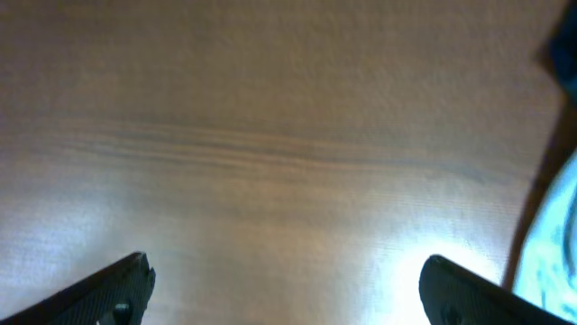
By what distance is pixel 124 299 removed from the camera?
8.0cm

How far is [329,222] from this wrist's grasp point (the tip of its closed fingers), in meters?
0.206

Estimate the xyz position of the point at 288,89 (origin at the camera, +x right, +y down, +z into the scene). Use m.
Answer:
(0.003, -0.067, 0.276)

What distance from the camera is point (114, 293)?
0.247ft

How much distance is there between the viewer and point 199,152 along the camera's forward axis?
29.9cm

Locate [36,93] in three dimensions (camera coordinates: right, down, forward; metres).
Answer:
(-0.269, -0.074, 0.313)

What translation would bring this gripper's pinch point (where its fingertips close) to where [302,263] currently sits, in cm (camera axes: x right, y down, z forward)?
(1.8, 7.1, 21.2)

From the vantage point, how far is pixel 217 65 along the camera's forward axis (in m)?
0.281

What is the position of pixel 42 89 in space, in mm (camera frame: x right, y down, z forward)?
(-261, -77, 311)

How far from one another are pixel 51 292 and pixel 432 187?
45.8cm

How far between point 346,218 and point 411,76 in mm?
145

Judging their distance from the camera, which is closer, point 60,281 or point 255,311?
point 255,311

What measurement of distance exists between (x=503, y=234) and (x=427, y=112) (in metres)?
0.137

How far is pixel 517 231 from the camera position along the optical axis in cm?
27.1

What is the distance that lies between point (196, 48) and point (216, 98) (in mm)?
52

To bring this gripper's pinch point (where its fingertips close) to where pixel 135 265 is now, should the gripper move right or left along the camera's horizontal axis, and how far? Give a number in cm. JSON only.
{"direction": "left", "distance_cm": 4.4}

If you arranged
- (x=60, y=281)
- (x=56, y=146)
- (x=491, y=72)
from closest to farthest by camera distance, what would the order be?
(x=491, y=72)
(x=56, y=146)
(x=60, y=281)

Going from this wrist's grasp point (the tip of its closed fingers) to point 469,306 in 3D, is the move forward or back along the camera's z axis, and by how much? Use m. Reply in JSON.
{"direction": "back", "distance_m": 0.023}

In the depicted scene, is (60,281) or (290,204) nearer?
(290,204)

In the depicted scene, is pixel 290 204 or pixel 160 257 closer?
pixel 290 204

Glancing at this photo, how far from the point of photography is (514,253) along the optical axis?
0.903 ft

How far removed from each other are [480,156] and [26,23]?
0.467m

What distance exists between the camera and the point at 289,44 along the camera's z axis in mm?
269

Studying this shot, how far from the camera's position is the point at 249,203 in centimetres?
30.2

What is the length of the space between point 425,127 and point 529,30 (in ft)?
0.364

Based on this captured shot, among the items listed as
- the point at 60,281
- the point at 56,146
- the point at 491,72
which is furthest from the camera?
the point at 60,281

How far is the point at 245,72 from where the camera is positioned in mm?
278
